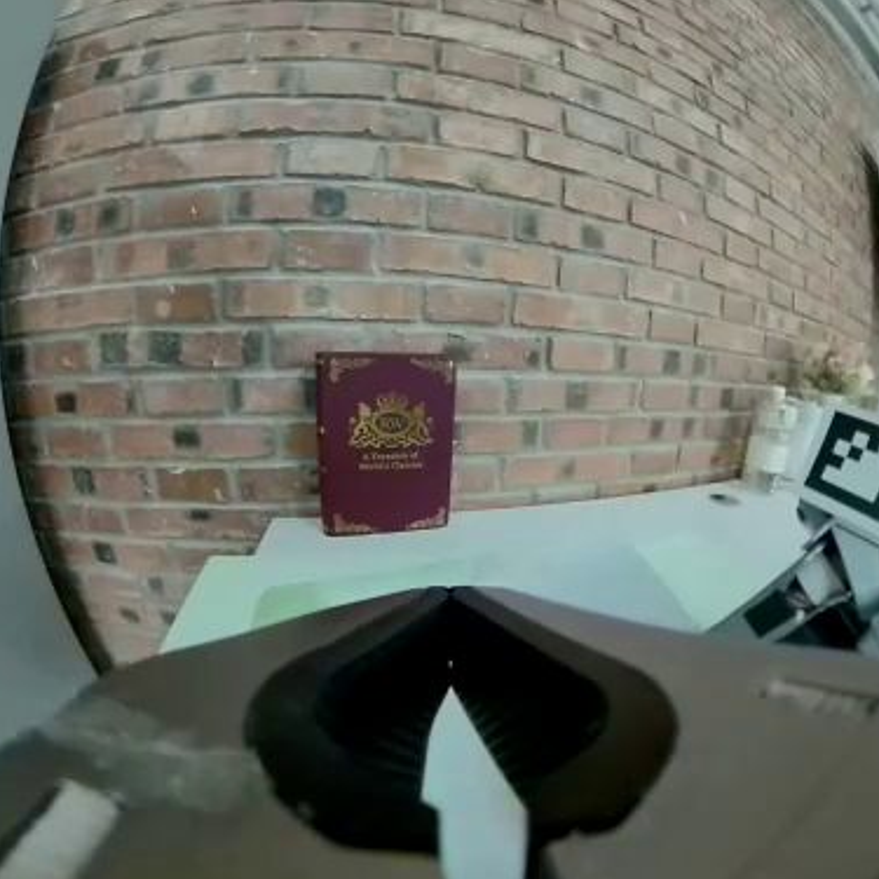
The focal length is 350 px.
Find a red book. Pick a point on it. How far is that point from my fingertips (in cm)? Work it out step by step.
Where the fingertips would meet: at (459, 566), depth ≈ 11.0 cm
Red book: at (385, 409), depth ≈ 39.6 cm
Forward = object depth − fingertip depth = 39.6 − 11.0 = 28.6 cm
Right of the fingertips ≈ -6.4 cm
Down from the fingertips ≈ -4.8 cm
Straight-line distance = √(forward² + right² + down²) = √(28.6² + (-6.4)² + (-4.8)²) = 29.7 cm
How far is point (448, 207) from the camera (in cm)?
41.1
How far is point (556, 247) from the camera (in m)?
0.451
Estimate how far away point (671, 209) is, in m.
0.474
